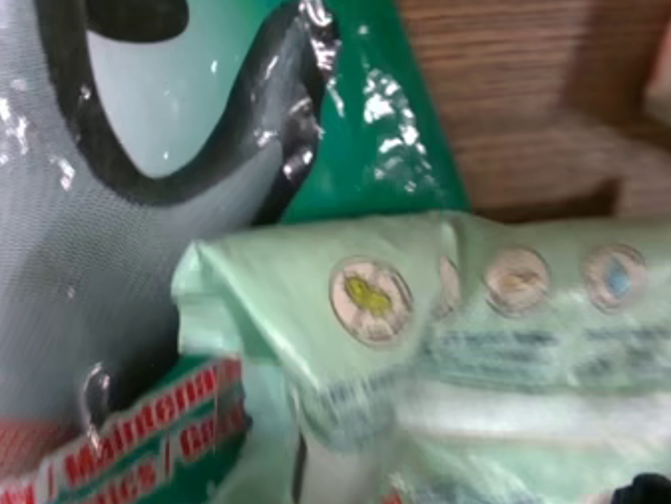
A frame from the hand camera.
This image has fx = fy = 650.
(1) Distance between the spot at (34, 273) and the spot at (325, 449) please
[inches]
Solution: 2.1 inches
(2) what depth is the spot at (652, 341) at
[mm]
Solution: 115 millimeters
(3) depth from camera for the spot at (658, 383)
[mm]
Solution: 117 millimeters
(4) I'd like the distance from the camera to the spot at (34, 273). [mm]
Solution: 103 millimeters
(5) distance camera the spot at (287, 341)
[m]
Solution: 0.089 meters
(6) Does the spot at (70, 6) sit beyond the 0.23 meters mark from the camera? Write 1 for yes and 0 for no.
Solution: 0
